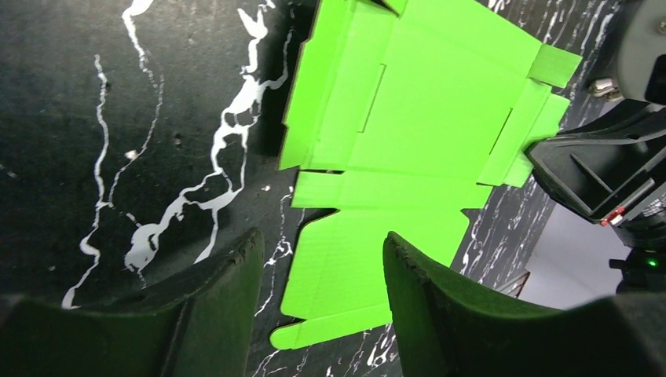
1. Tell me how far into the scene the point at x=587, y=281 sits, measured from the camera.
The z-distance from the camera to the point at x=587, y=281 is 66.7 cm.
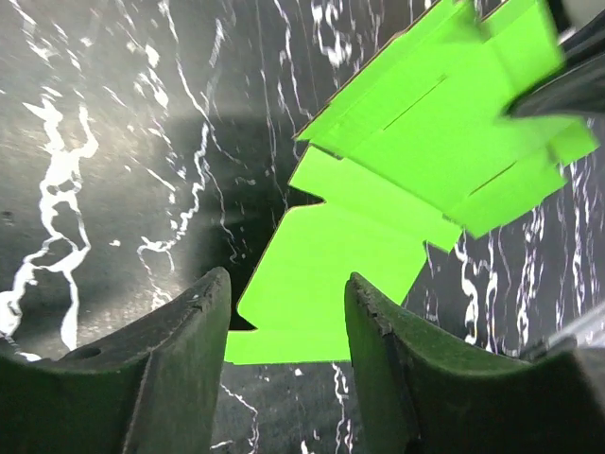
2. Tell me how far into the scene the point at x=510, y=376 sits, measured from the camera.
The z-distance from the camera to the point at x=510, y=376 is 4.2 cm.
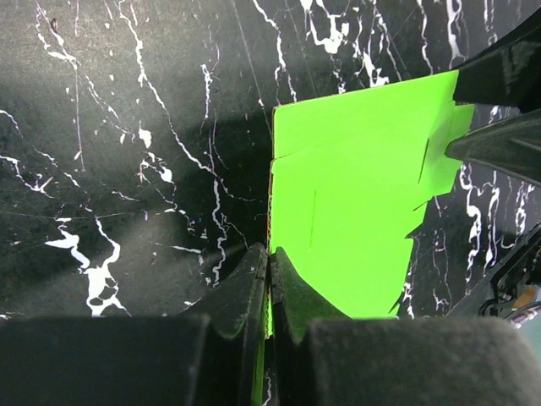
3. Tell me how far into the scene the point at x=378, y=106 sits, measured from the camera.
The z-distance from the camera to the point at x=378, y=106 is 19.4 cm.
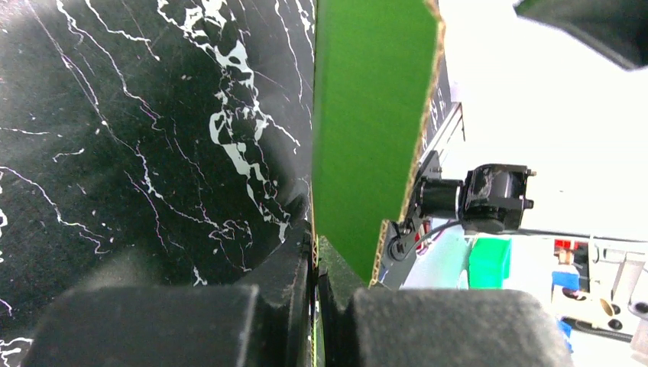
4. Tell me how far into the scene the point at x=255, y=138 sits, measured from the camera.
The z-distance from the camera to the point at x=255, y=138 is 24.5 cm.
